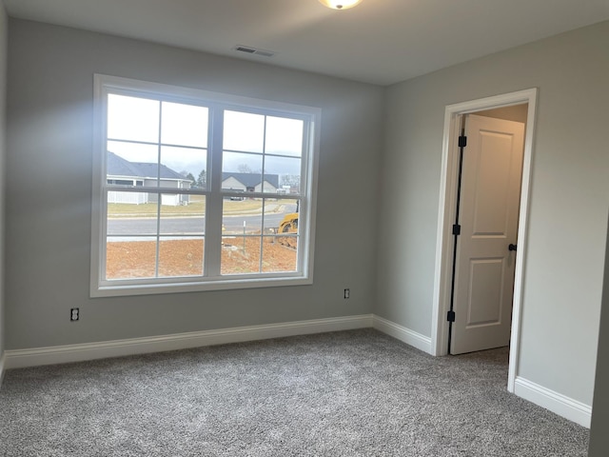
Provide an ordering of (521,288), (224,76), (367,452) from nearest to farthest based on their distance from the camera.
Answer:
(367,452), (521,288), (224,76)

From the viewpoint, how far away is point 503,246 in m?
4.07

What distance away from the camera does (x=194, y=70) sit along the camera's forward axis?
12.0ft

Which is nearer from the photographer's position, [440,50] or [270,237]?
[440,50]

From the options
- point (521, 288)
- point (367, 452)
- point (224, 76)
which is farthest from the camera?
point (224, 76)

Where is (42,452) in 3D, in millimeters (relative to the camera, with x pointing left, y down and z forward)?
(1316, 1125, 2207)

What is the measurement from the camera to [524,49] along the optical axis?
315 centimetres

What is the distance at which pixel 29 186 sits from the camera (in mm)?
3182

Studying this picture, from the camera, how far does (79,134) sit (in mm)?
3312

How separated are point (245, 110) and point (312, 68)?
2.40 ft

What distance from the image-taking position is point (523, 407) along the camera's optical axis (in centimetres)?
297

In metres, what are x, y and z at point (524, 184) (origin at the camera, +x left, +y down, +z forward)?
(-1.57, -0.32, 3.13)

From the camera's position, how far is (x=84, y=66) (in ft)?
10.8

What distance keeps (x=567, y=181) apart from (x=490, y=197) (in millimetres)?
1066

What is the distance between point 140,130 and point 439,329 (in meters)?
3.07

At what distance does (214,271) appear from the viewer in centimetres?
394

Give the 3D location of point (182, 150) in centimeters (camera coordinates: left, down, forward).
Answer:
(104, -66, 375)

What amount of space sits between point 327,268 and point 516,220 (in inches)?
72.3

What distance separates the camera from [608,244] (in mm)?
868

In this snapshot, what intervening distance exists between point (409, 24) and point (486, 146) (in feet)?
4.83

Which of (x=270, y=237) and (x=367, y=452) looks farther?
(x=270, y=237)

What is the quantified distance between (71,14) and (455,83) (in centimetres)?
296

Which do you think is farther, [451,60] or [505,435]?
[451,60]
